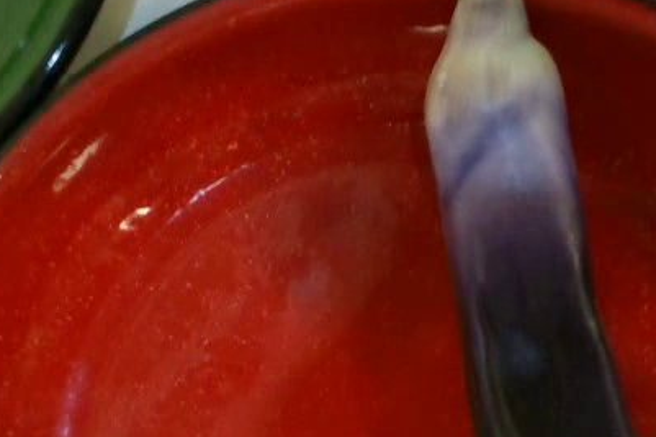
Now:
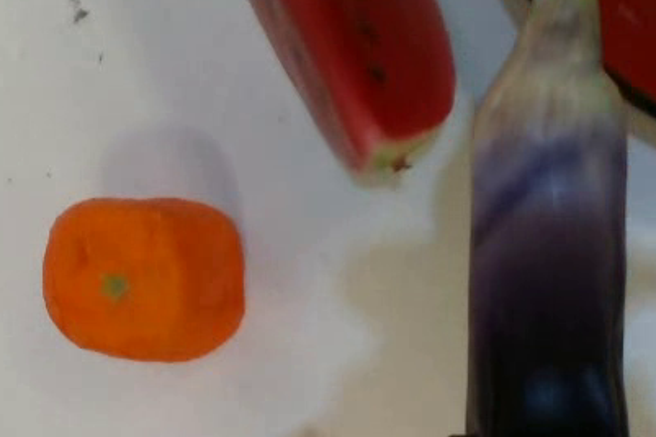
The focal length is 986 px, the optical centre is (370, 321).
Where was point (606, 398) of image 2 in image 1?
moved
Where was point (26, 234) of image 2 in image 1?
out of view
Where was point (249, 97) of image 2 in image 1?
out of view
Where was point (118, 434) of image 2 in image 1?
out of view
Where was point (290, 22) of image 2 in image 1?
out of view
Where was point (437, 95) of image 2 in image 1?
out of view
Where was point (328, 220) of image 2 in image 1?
out of view
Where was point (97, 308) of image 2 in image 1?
out of view
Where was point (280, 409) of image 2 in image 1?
out of view
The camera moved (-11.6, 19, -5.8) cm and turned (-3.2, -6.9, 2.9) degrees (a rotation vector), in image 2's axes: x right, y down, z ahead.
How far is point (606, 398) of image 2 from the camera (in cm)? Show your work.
In image 1: it moved, so can't triangulate
Depth by eye ≈ 15.7 cm
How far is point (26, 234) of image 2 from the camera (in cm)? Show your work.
In image 1: out of view, so can't triangulate
Depth by eye ≈ 38.0 cm
